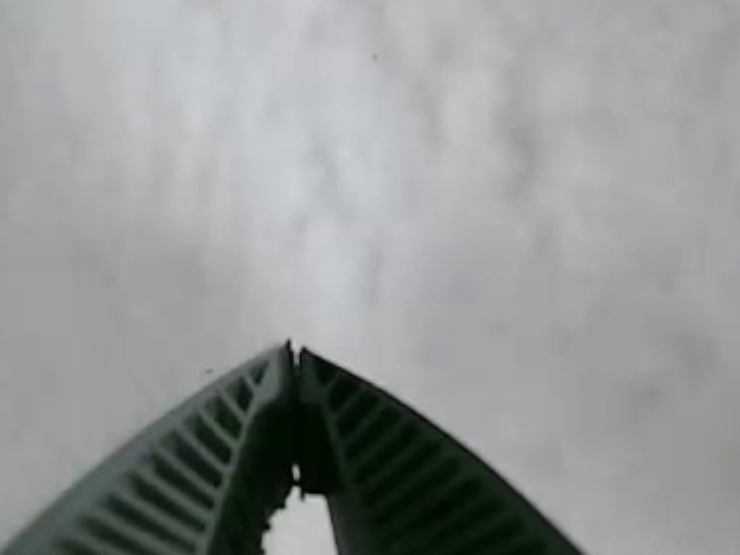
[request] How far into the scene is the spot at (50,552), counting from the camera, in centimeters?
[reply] 9.0 centimeters.
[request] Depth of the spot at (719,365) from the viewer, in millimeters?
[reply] 156 millimeters.
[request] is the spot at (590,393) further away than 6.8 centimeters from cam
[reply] Yes.
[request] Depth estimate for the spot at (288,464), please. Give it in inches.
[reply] 4.8 inches.
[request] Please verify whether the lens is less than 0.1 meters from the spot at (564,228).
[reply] No.
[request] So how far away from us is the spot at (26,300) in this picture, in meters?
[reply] 0.177 meters.
